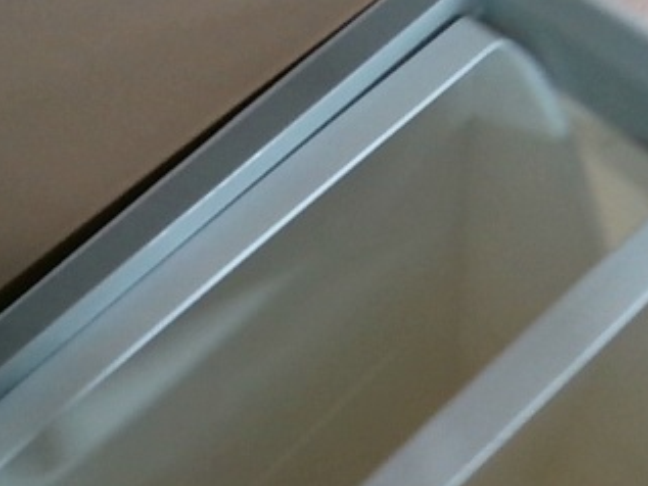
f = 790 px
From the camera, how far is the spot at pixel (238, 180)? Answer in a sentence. The spot at pixel (238, 180) sits about 7.1 inches away.
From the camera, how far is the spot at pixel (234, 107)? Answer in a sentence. The spot at pixel (234, 107) sits about 7.6 inches away.
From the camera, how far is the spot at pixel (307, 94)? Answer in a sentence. The spot at pixel (307, 94) sits about 7.4 inches away.
